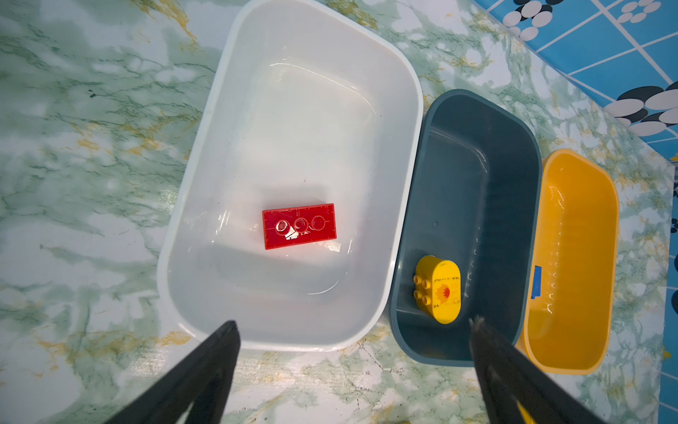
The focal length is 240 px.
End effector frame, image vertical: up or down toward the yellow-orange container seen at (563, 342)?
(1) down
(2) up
(1) down

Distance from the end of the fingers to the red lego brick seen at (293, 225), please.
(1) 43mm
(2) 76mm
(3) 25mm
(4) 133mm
(4) 133mm

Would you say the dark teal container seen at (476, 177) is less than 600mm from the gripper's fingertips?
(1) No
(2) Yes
(2) Yes

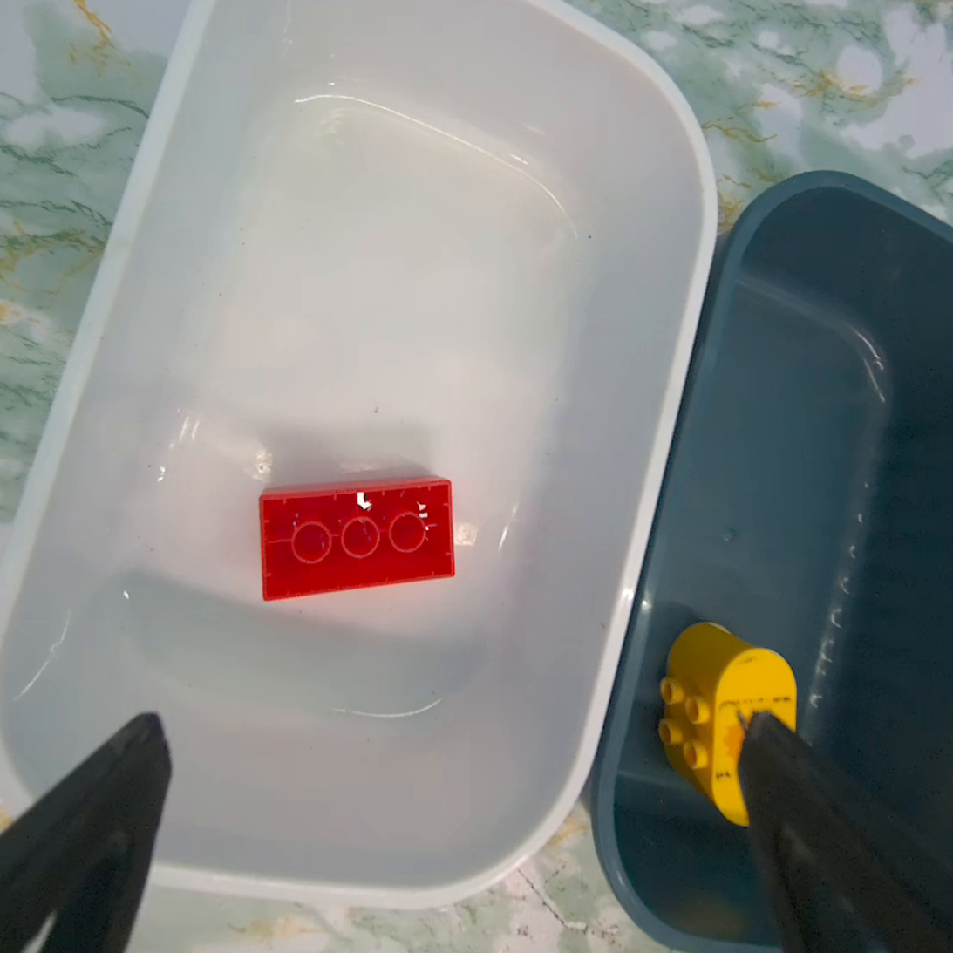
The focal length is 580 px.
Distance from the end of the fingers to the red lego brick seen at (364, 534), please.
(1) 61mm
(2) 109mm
(2) 109mm

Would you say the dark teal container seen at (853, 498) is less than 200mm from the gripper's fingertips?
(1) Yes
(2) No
(2) No

